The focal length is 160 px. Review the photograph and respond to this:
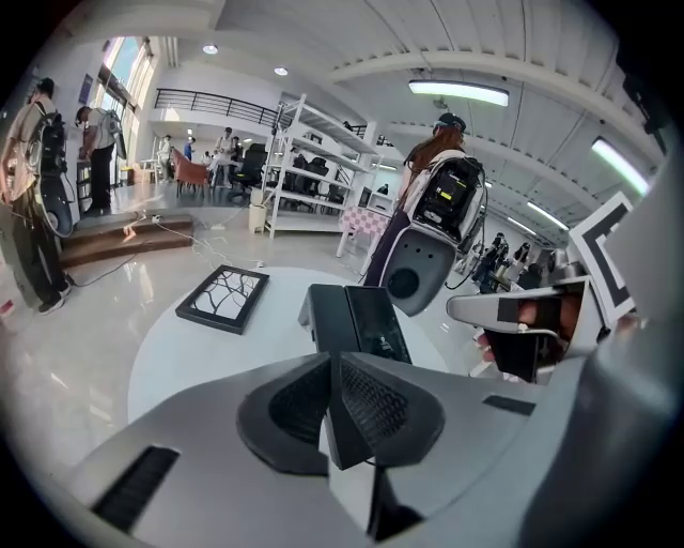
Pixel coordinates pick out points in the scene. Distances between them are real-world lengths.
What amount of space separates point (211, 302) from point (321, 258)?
6.363 feet

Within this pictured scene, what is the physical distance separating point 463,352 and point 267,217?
3079 millimetres

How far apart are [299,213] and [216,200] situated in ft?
5.084

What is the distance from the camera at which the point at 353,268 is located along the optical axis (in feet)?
7.171

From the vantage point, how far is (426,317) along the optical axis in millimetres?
1634

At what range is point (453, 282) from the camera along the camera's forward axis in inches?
117.95

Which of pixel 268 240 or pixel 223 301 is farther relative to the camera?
pixel 268 240

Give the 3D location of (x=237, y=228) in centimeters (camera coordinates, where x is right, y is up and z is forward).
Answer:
(-145.8, 71.3, 214.6)

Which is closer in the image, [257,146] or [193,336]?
[193,336]

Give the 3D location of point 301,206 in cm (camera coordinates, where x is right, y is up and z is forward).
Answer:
(-76.9, 160.2, 346.9)

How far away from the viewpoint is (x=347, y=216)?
1.999 metres

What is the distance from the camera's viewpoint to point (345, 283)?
1.404ft

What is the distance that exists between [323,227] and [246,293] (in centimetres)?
263.8

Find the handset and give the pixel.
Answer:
(330, 319)

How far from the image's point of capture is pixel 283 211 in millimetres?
2859

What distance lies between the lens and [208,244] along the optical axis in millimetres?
1537

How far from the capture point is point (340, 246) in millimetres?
2228

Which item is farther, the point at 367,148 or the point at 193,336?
the point at 367,148
